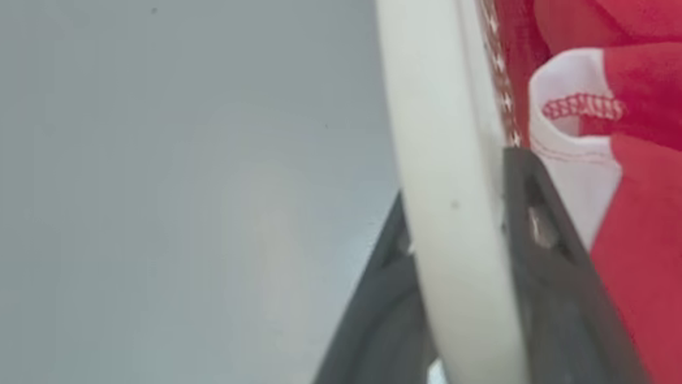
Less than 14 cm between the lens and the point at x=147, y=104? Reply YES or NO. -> NO
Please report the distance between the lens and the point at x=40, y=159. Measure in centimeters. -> Approx. 25.5 cm
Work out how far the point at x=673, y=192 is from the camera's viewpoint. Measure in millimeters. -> Approx. 109 mm
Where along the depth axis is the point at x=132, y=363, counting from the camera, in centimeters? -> Approx. 25.9 cm
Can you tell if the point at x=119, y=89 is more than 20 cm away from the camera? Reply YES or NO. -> YES
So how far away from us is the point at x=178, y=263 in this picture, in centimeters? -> Approx. 25.0 cm
